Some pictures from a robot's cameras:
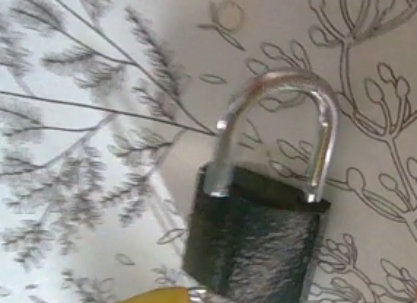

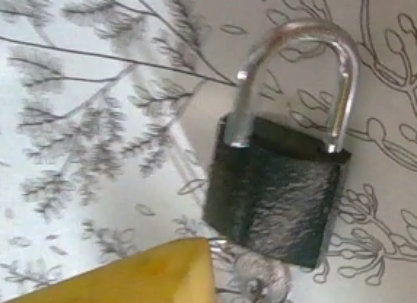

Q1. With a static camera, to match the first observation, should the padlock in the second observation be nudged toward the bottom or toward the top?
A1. Toward the bottom.

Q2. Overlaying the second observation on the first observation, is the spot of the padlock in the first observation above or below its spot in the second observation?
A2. Below.

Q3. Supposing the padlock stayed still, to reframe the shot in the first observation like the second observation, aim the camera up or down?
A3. Down.

